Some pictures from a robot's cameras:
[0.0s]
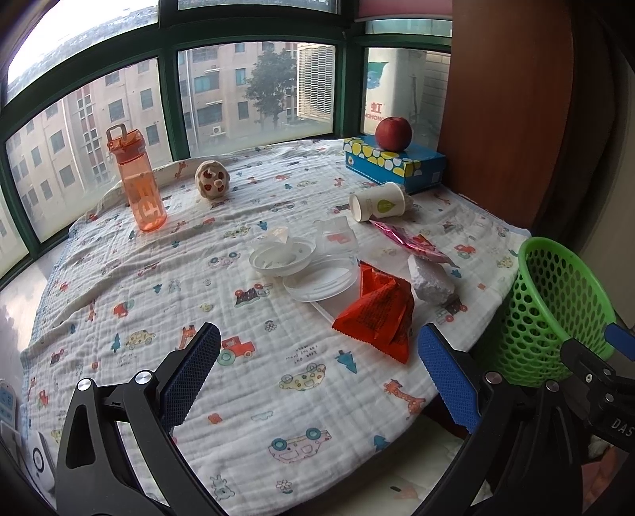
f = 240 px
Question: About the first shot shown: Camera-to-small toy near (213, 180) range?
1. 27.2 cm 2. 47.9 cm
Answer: 2. 47.9 cm

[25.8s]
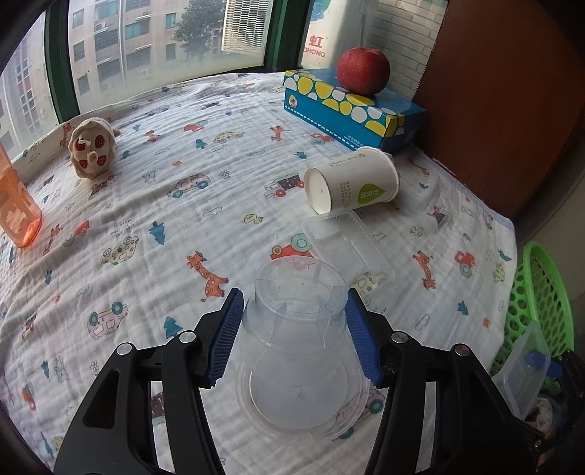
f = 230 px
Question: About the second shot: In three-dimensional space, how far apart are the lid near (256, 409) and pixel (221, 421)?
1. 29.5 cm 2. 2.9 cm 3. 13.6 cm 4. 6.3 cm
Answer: 2. 2.9 cm

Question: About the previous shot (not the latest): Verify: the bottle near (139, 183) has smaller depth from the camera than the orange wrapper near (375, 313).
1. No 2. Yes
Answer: 1. No

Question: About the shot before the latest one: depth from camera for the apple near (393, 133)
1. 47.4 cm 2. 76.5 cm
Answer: 1. 47.4 cm

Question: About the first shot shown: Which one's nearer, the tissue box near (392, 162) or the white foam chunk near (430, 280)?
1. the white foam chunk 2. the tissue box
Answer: 1. the white foam chunk

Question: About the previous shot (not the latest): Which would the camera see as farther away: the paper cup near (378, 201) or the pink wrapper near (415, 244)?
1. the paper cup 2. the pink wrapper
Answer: 1. the paper cup

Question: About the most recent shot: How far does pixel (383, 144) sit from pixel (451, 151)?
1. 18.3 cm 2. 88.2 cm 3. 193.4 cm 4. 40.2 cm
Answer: 1. 18.3 cm

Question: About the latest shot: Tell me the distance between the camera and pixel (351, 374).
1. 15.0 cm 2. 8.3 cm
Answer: 1. 15.0 cm

